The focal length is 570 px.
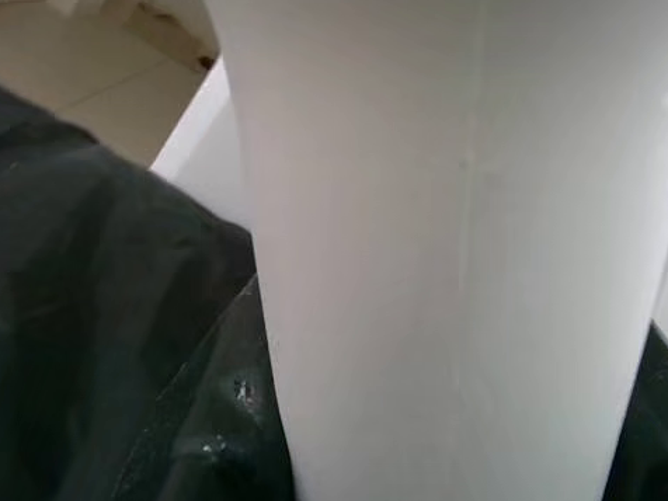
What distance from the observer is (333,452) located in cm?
5.7

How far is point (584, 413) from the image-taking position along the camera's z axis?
5.3 centimetres

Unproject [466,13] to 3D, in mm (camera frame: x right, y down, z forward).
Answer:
(13, -23, 54)

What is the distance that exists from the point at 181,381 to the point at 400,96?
0.129 ft

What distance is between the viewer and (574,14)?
5.3 centimetres

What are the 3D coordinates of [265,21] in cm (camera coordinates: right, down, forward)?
(-0.7, -2.4, 6.0)

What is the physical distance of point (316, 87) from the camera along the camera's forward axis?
60mm

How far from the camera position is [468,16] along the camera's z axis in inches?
2.12

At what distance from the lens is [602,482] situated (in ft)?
0.19

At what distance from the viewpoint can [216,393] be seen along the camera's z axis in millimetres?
61

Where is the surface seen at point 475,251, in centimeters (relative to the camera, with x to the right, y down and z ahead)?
(1.5, 0.0, 5.9)

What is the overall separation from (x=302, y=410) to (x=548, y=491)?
0.03m

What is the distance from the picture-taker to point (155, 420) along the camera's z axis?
0.06m

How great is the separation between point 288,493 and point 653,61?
5.8 centimetres

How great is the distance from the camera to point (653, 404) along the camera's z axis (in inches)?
2.21

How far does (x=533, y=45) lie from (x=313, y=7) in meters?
0.02
